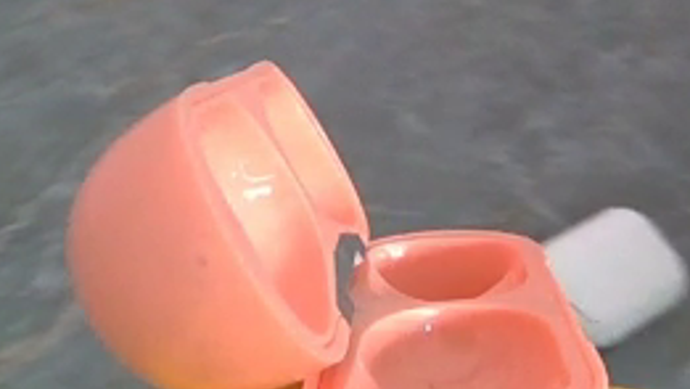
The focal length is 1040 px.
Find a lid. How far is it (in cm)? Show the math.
Location: (215, 213)
Edges: (152, 112), (287, 382)
Size in the image = √((287 - 152)² + (382 - 112)²) = 302 px
Physical size ≈ 2.0 cm
Distance from the camera = focal length × physical size / size in the image = 1040 × 2.0 / 302 = 6.9 cm
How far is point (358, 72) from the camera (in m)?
0.447
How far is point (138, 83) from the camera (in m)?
0.410
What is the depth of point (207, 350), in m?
0.066
